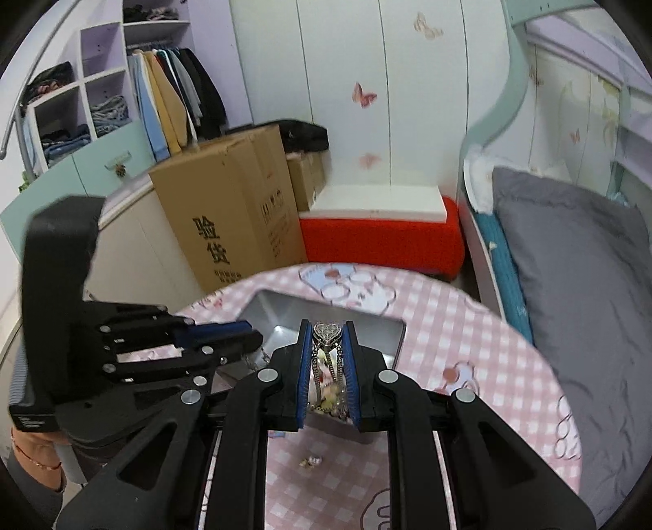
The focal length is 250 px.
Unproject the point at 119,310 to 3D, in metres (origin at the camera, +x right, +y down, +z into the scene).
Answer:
(-0.145, 0.031, 0.132)

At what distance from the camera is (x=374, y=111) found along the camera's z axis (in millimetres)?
1050

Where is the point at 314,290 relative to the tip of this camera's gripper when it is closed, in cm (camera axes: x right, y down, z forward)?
(-1.4, -0.5, 18.8)

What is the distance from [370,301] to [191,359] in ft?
0.693

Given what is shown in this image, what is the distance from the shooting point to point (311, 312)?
23.1 cm

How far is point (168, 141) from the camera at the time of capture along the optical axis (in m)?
0.832

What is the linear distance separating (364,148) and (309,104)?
1.206ft

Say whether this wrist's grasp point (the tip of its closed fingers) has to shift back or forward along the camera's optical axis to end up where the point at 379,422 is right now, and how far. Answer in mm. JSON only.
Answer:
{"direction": "back", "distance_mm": 67}

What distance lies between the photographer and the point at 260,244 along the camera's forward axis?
0.838 meters

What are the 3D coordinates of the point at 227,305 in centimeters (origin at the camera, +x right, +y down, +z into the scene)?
(-13.1, 5.3, 32.0)

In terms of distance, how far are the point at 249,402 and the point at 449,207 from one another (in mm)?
1293

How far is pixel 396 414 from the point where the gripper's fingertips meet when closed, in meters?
0.073

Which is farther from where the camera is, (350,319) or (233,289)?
(233,289)

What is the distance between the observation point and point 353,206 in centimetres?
113.1

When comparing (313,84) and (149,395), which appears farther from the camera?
(313,84)

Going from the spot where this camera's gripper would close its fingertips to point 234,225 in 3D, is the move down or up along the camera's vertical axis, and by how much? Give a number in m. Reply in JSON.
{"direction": "up", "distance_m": 0.172}

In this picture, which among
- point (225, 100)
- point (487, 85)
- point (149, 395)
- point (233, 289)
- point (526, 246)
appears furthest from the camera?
point (225, 100)

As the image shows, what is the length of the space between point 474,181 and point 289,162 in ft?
2.754

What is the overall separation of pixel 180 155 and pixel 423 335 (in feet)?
3.362

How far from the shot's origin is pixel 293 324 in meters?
0.261

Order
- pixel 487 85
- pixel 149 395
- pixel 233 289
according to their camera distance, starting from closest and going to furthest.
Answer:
pixel 149 395 → pixel 233 289 → pixel 487 85

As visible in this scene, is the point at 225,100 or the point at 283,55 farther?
the point at 225,100

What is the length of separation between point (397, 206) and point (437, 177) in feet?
1.167

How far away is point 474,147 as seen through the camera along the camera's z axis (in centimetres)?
97.3

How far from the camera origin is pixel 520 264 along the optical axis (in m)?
0.600

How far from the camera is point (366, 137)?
1149mm

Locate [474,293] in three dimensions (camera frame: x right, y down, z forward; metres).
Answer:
(0.699, 0.129, 1.025)
